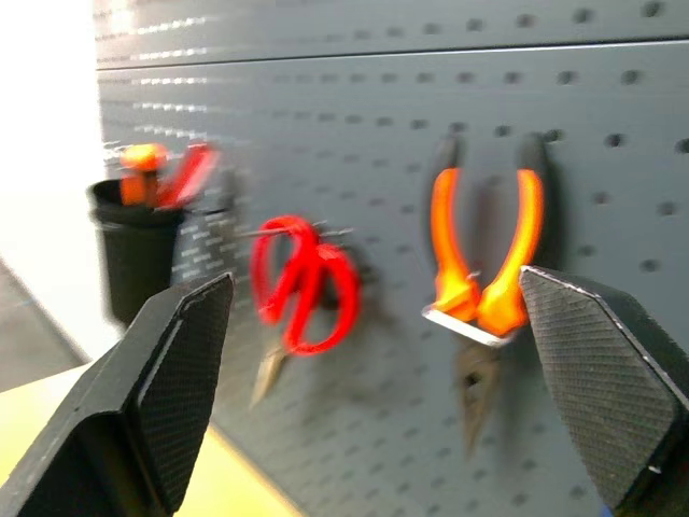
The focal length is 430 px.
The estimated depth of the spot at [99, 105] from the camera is 24 in.
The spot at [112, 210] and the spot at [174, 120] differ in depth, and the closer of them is the spot at [112, 210].
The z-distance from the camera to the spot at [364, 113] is 11 in.
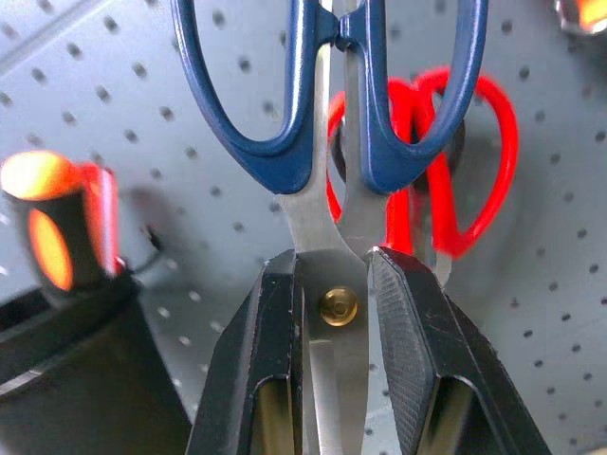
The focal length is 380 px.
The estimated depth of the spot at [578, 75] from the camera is 8 in.
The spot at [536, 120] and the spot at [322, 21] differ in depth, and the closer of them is the spot at [322, 21].
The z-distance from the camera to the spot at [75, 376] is 6 in.
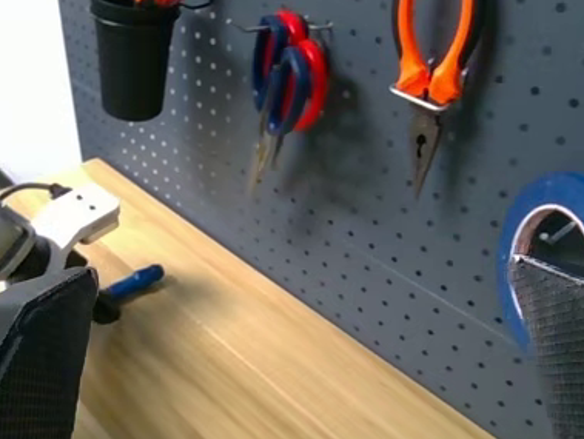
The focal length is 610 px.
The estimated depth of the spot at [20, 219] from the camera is 18 in.
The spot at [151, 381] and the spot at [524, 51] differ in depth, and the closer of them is the spot at [524, 51].
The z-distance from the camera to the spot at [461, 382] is 21 in.
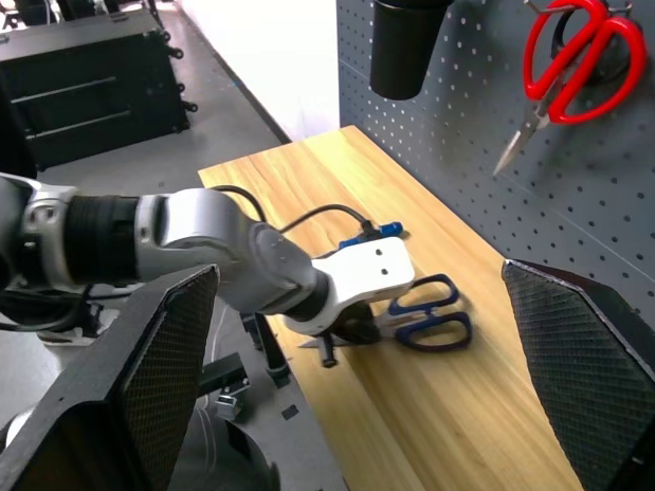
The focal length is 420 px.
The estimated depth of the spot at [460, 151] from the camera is 21 in.
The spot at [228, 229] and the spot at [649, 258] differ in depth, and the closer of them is the spot at [228, 229].
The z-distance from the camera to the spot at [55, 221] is 9 in.
